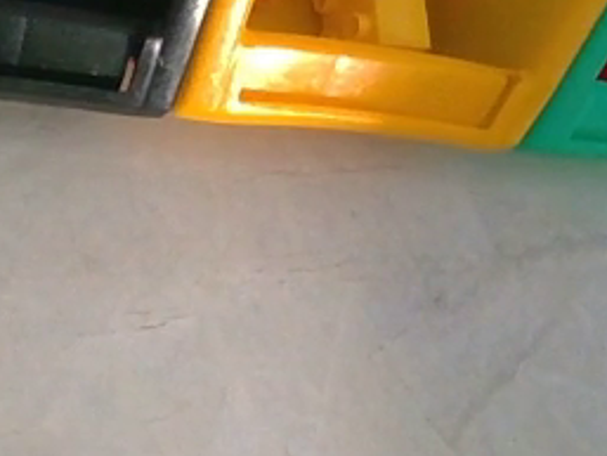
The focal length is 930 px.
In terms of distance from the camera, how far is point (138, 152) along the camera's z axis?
0.922 feet

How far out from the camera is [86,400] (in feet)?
0.861

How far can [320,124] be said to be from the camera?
0.914ft

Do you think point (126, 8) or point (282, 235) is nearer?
point (126, 8)

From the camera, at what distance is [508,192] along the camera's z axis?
0.351 meters

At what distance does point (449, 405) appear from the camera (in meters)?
0.324

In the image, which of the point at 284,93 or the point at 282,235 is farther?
the point at 282,235

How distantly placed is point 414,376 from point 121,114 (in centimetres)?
13.5

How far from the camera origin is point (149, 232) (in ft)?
0.917

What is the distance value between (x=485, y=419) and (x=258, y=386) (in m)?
0.088

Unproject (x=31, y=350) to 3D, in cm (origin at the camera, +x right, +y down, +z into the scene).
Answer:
(-7.7, 3.5, 25.6)

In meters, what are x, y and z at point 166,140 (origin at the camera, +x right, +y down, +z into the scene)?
(-0.043, -0.027, 0.287)

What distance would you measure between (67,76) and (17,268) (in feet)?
0.191

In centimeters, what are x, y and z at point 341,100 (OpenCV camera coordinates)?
(1.1, -3.8, 27.7)

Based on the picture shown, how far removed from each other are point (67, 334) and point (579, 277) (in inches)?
7.75

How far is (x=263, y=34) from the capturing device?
253 millimetres

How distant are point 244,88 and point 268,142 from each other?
47mm

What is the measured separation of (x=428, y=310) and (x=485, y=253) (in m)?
0.033

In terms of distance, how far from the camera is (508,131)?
0.308 m

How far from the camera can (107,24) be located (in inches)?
9.20
